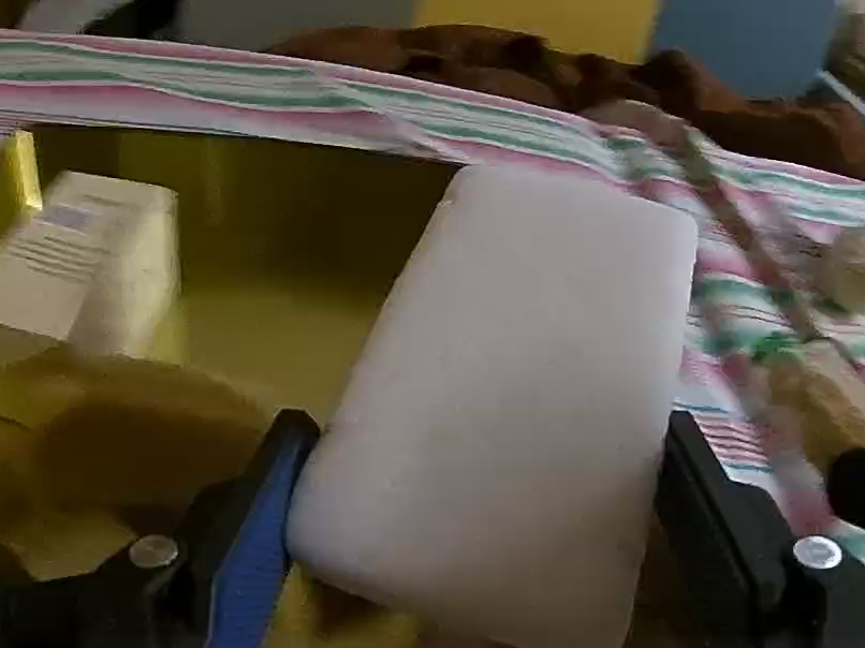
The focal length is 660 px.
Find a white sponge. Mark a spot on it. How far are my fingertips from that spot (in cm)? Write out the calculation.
Where the fingertips would meet: at (480, 418), depth ≈ 13.1 cm
White sponge: at (482, 476), depth ≈ 10.5 cm
Forward = object depth - fingertip depth = 10.5 - 13.1 = -2.6 cm
Right of the fingertips ≈ 0.0 cm
Down from the fingertips ≈ 0.4 cm
Total distance = sqrt(forward^2 + right^2 + down^2) = sqrt((-2.6)^2 + 0.0^2 + 0.4^2) = 2.6 cm
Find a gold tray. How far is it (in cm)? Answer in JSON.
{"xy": [296, 238], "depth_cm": 31.9}
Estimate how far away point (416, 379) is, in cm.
11.8
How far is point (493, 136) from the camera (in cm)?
46.9
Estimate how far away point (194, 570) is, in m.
0.073
